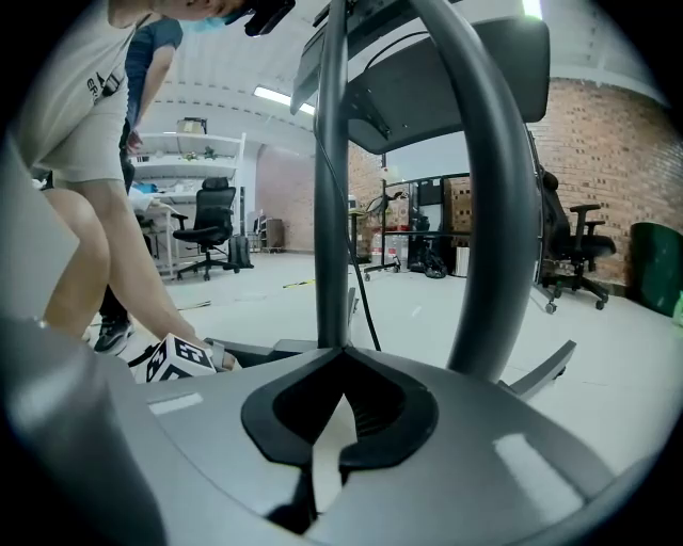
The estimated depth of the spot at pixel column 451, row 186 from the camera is one hundred fifty-six centimetres.
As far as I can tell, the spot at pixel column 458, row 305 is seventy-three centimetres from the camera.
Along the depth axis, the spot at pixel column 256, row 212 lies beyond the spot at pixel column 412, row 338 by five hundred thirteen centimetres.
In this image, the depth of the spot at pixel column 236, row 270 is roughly one hundred fifty-six centimetres.
